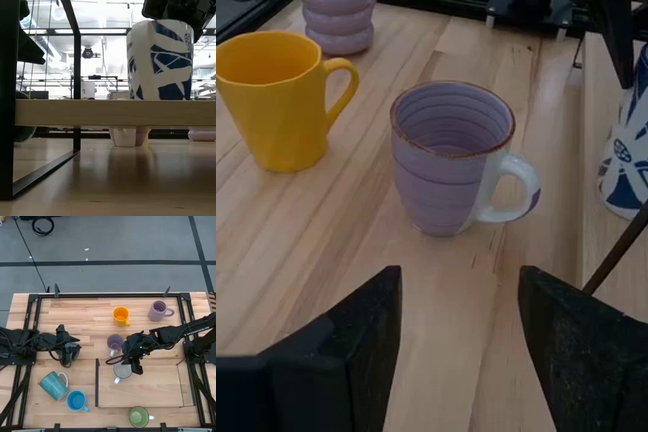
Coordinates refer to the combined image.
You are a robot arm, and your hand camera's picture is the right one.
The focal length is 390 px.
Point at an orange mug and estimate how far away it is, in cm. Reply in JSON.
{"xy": [283, 93], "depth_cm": 29.5}
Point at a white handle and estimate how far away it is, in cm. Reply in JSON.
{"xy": [527, 178], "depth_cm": 26.1}
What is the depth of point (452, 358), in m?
0.265
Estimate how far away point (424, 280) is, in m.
0.302
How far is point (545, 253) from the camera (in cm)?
32.5
